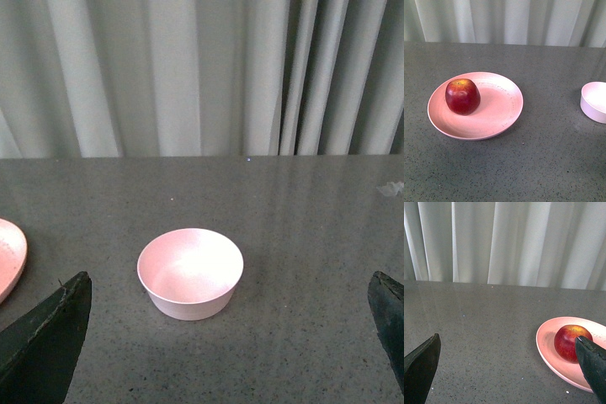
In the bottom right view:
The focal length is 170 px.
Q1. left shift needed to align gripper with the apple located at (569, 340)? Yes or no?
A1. No.

